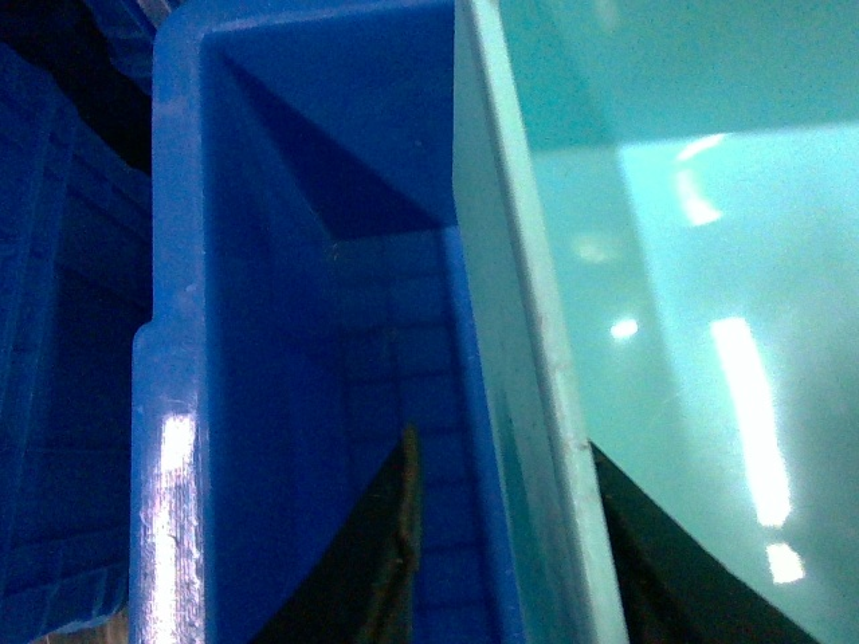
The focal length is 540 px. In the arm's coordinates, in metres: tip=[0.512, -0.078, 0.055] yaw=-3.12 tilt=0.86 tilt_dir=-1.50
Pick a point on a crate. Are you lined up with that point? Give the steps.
Crate: pixel (75, 222)
Going straight down, the gripper lands at: (484, 495)
Offset right in the picture ≈ -0.282 m
Offset up in the picture ≈ 0.195 m
Picture right, in the arm's axes = (cos(yaw), sin(yaw)) = (cos(-3.12), sin(-3.12)) = (-1.000, -0.022)
Picture up, in the arm's axes = (-sin(yaw), cos(yaw)) = (0.022, -1.000)
Move = offset right × picture right + offset up × picture up = -0.282 × (-1.000, -0.022) + 0.195 × (0.022, -1.000) = (0.286, -0.189) m
Target = tip + move = (0.512, -0.078) + (0.286, -0.189) = (0.798, -0.267) m
Distance to move = √(0.286² + (-0.189)²) = 0.343 m
Lined up (within 0.02 m)? 0.343 ≥ 0.02, so no
